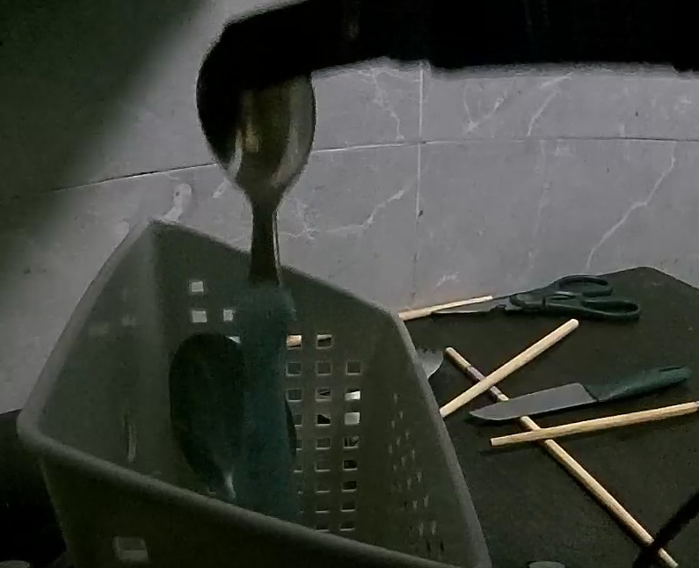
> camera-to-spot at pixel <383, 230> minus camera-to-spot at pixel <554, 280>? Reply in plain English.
Close to -4.5 inches.
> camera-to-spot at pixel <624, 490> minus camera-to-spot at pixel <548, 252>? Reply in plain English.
Close to -10.3 inches.
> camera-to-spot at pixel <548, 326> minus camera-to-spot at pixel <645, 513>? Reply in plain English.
Close to 8.3 inches.
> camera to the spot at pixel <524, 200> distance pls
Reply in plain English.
I'd say 22.3 inches.
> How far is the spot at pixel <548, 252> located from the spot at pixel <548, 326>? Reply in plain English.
Around 3.9 inches.
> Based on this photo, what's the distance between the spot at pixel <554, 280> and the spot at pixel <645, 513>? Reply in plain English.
I'd say 12.8 inches.
